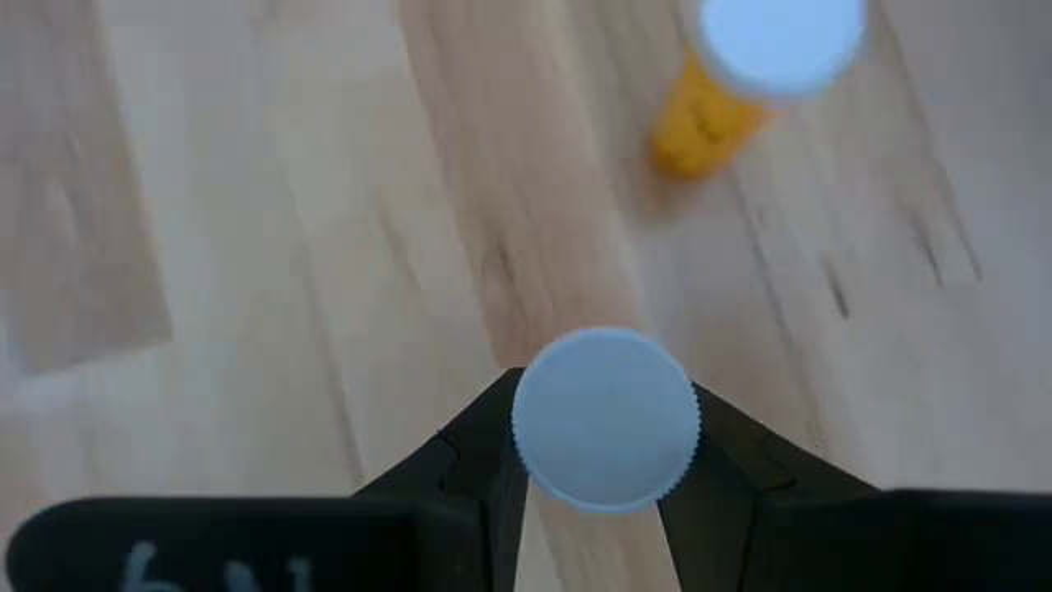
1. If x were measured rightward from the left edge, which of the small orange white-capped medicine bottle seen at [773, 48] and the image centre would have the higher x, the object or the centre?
the object
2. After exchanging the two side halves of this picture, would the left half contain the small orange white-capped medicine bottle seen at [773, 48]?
yes
